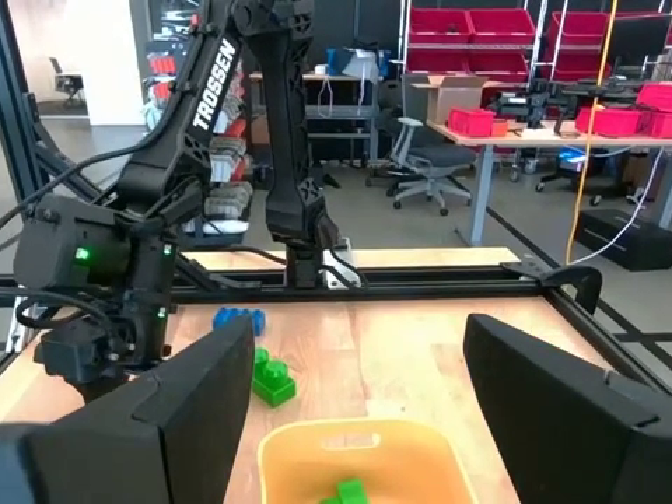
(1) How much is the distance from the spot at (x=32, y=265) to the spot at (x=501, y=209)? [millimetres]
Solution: around 3674 millimetres
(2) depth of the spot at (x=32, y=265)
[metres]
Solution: around 0.318 metres
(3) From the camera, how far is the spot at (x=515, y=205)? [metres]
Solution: around 3.754 metres
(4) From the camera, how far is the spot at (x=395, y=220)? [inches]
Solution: around 132.2 inches
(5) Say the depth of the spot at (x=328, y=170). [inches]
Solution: around 180.3 inches
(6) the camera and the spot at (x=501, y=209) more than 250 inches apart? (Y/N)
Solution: N
